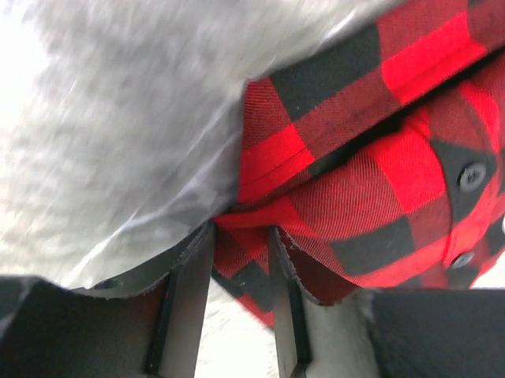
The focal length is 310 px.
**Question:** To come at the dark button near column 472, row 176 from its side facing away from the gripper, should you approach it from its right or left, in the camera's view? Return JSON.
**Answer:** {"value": "right"}

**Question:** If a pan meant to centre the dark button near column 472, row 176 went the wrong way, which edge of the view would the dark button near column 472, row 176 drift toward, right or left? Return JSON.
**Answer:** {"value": "right"}

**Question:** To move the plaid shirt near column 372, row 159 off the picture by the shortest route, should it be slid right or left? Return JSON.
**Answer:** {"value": "right"}

